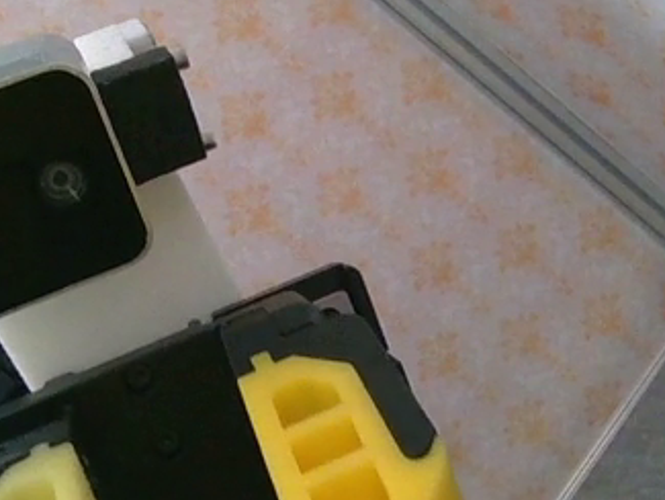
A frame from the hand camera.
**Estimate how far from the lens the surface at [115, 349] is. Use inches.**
6.4 in

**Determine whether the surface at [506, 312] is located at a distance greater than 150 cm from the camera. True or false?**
false

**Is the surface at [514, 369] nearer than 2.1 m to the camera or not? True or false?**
true

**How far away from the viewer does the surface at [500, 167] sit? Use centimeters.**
84.3 cm

